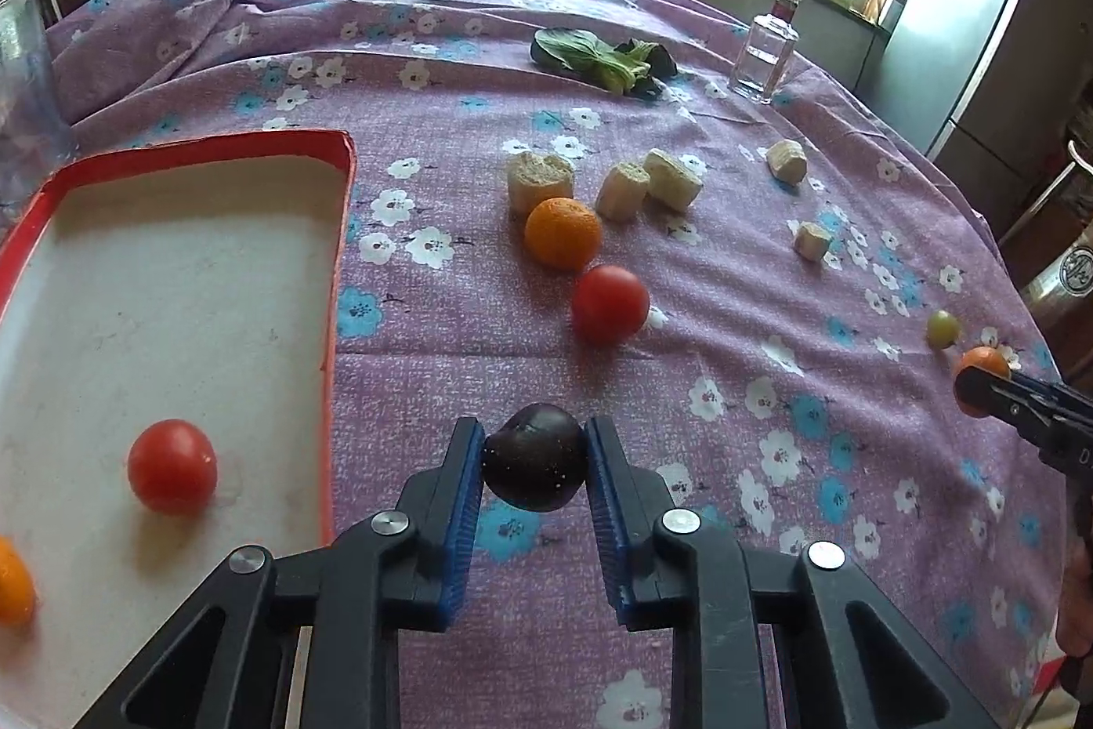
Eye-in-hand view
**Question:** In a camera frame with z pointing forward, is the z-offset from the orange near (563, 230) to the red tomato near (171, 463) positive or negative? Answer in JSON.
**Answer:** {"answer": "negative"}

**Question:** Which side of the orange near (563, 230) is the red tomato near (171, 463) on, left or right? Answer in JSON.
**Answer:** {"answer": "left"}

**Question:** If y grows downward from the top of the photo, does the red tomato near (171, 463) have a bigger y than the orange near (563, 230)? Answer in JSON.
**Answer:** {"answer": "yes"}

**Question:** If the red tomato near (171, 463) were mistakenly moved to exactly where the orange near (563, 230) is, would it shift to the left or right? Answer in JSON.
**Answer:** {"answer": "right"}

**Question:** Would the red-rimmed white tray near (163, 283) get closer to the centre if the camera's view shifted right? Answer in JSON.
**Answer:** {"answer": "no"}

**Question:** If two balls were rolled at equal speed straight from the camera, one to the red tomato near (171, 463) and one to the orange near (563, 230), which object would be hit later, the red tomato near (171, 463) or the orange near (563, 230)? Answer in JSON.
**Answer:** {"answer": "the orange"}

